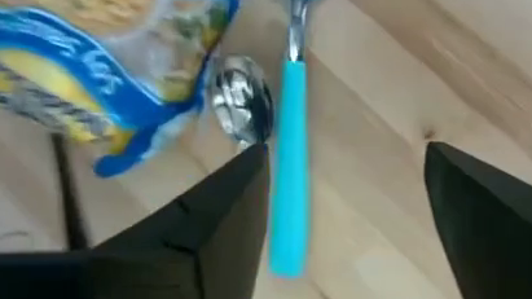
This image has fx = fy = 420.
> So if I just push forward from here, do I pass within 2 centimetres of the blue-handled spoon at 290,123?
No.
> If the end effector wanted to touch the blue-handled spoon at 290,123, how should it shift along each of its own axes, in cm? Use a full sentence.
The gripper should go 2.3 centimetres left, 2.8 centimetres down and 8.9 centimetres forward.
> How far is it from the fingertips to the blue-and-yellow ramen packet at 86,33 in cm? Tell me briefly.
That's about 13.4 centimetres.
